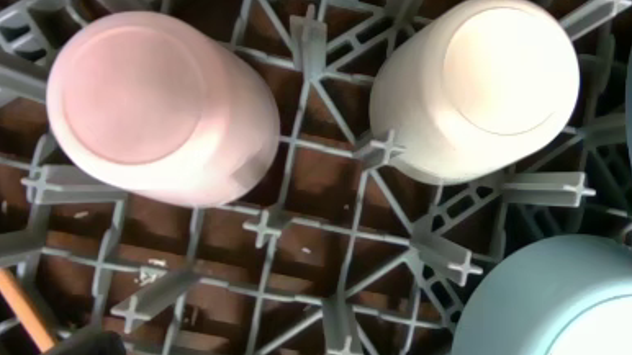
Query: What's the z-distance of the spot at pixel (311, 287) from the camera? No need to be exact.
Result: Approx. 28 cm.
Query: How far is the spot at pixel (302, 318) from me, looking through this camera? No need to be exact.
Result: Approx. 27 cm.
Query: I'd like to know which is nearer the camera: the spot at pixel (552, 251) or the spot at pixel (498, 102).
Result: The spot at pixel (498, 102).
